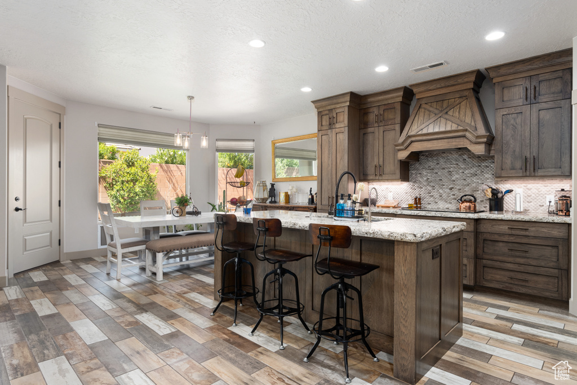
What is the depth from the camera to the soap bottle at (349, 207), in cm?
277.9
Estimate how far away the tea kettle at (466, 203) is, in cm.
414.5
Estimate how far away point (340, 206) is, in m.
2.838
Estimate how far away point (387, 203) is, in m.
5.094
